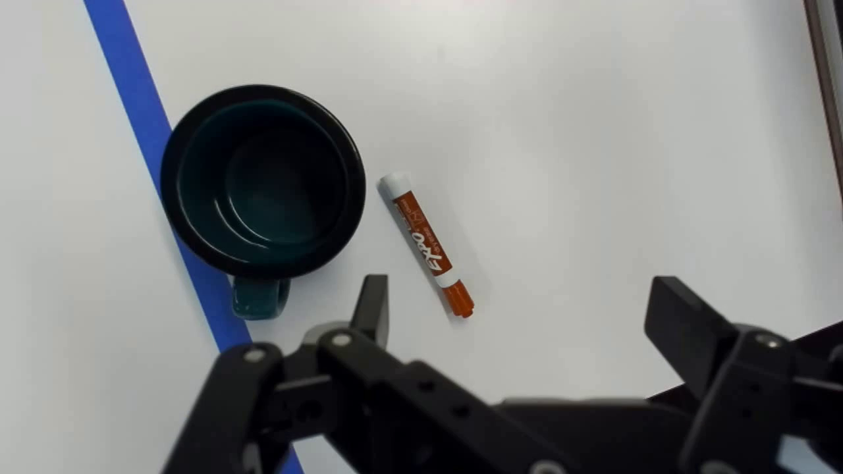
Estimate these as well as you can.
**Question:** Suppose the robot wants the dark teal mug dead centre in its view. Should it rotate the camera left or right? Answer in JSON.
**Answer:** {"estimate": "left"}

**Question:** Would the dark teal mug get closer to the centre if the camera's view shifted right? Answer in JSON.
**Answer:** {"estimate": "no"}

